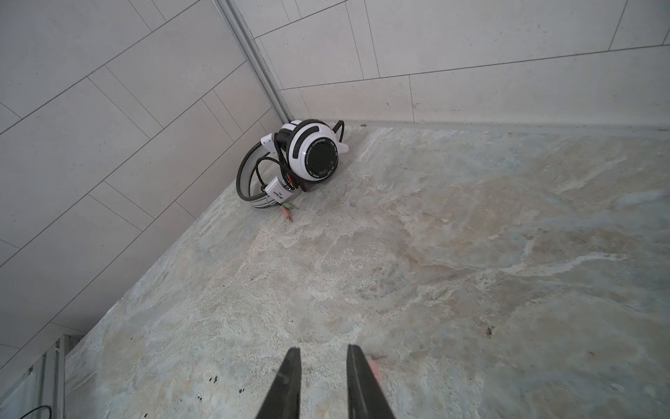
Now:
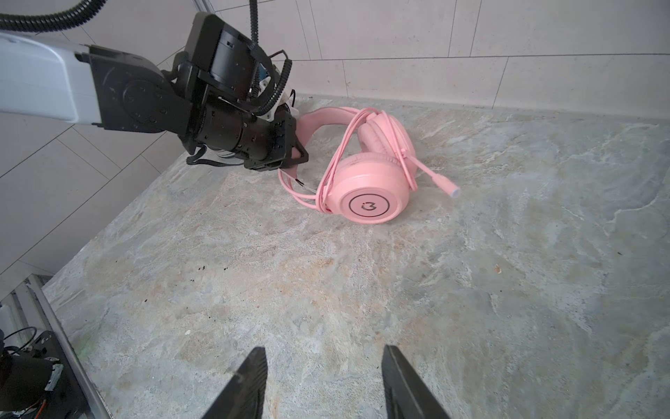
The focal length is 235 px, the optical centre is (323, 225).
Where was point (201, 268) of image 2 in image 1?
[212, 379]
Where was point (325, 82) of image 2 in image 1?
[382, 105]
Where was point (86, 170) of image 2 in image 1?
[117, 224]
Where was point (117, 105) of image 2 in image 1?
moved
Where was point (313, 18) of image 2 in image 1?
[369, 26]
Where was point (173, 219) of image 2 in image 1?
[194, 288]
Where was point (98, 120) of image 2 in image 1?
moved
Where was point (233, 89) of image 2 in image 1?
moved
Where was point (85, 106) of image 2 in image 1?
moved
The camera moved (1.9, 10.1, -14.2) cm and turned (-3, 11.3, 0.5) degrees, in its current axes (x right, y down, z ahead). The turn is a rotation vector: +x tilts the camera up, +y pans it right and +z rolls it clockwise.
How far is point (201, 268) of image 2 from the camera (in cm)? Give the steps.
In image 1: (212, 379)
Lens distortion: small, but non-square pixels can throw off triangulation
Depth by eye ≈ 42.4 cm
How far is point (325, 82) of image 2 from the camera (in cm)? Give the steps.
In image 1: (382, 105)
Lens distortion: small, but non-square pixels can throw off triangulation
Depth by eye ≈ 64.2 cm
